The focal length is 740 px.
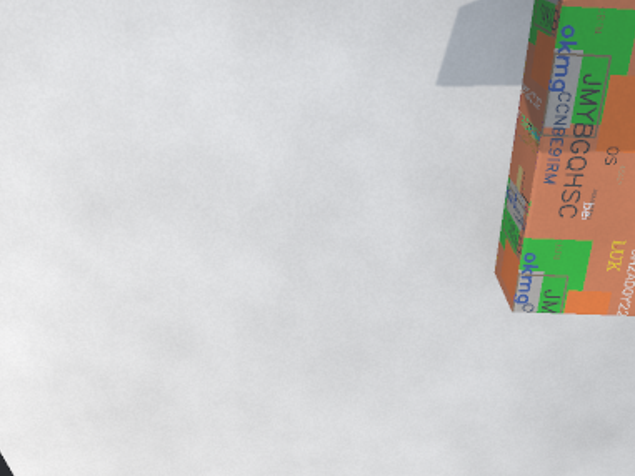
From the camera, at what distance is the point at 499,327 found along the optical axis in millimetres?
217

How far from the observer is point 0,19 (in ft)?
0.607

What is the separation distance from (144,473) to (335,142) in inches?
5.05

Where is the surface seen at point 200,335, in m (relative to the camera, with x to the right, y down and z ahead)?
(-0.035, 0.029, 0.220)

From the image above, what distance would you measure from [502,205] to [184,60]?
9.3cm

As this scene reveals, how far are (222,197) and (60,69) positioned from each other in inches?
2.03

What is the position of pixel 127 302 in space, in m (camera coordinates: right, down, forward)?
(-0.055, 0.019, 0.216)

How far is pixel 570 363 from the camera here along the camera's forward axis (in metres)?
0.222

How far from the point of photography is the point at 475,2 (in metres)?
0.180

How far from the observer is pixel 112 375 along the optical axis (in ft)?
0.743

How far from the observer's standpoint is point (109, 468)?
0.241 meters

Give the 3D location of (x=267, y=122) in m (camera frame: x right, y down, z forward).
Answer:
(-0.013, -0.030, 0.194)

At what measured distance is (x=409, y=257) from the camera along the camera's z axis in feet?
0.684

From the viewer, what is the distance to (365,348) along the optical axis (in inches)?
8.70

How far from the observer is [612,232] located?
0.177m
